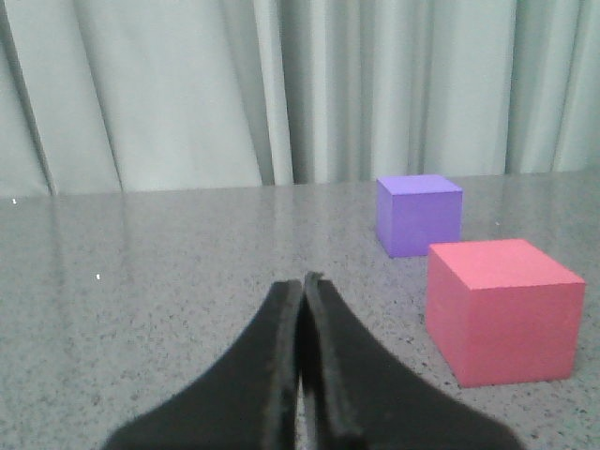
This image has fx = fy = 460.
est. distance the curtain at pixel (188, 94) to the pink-red cube at pixel (505, 310): 496 millimetres.
est. distance pixel (556, 158) to the purple cube at pixel (419, 214): 401 millimetres.
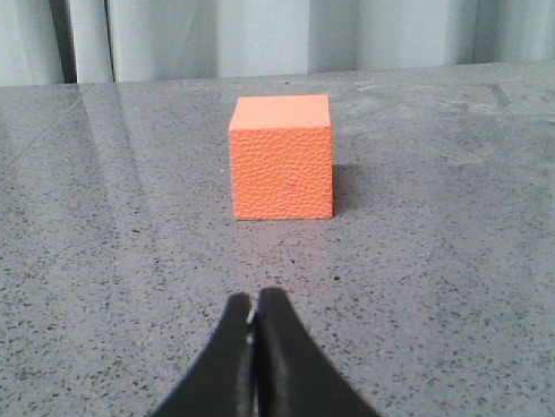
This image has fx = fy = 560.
est. distance pixel (532, 76) to the orange cube at pixel (281, 156): 405 millimetres.
est. distance pixel (22, 161) to pixel (84, 20): 249 millimetres.
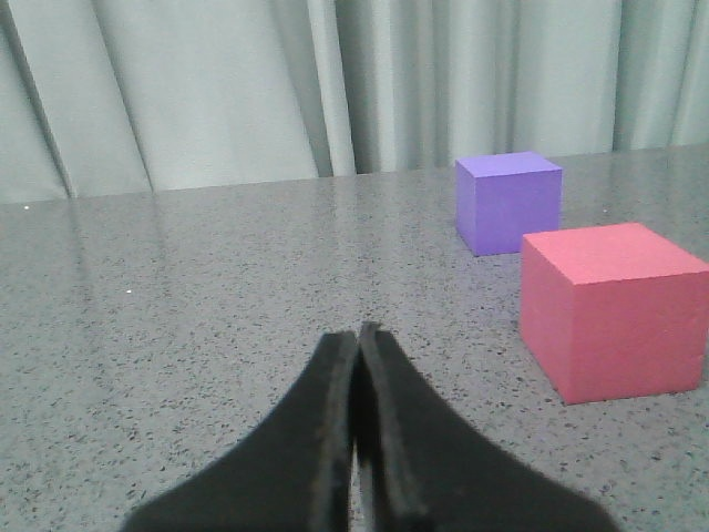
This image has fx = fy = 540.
est. distance pixel (439, 162) to the pink-red cube at pixel (609, 309): 458 millimetres.
est. distance pixel (382, 72) to pixel (109, 200): 343 millimetres.
